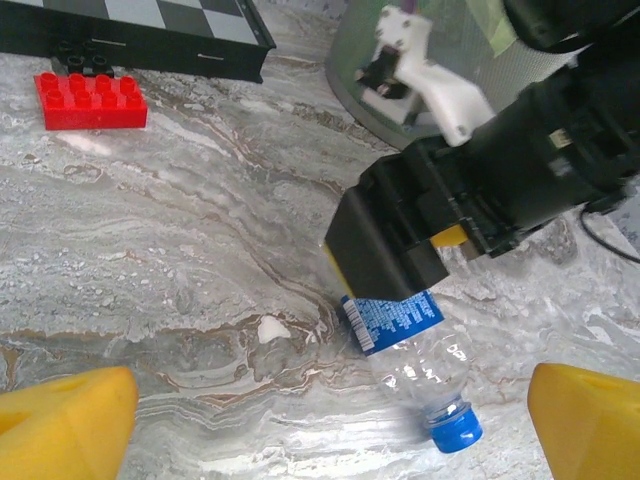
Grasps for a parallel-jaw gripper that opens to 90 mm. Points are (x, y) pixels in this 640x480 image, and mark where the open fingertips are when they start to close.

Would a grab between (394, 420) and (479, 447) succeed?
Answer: Yes

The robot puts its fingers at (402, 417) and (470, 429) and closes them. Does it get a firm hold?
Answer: Yes

